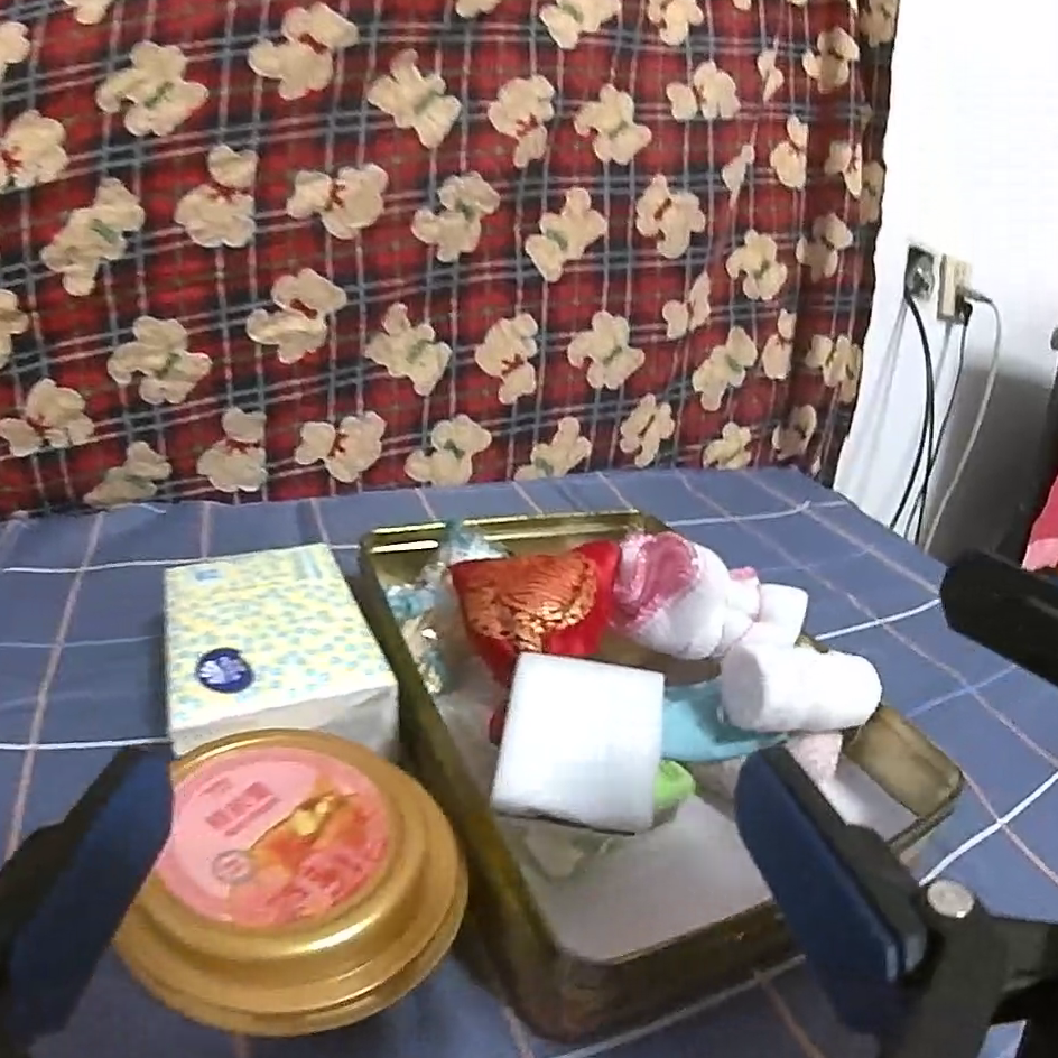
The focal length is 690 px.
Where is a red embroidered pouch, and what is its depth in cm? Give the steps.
Pixel: (537, 595)
Endpoints: (465, 627), (614, 602)
Apparent span = sqrt((614 - 465)^2 + (627 - 602)^2) = 151 px
Physical span ≈ 6.9 cm
Depth = focal length * physical span / apparent span = 690 * 6.9 / 151 = 31.5 cm
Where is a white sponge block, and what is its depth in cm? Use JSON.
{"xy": [579, 741], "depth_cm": 21.8}
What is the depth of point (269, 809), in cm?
20.3
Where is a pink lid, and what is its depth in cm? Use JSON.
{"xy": [291, 862], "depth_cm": 18.6}
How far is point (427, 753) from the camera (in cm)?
25.6
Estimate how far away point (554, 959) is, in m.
0.165
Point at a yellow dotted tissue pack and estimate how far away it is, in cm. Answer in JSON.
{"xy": [276, 650], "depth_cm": 27.7}
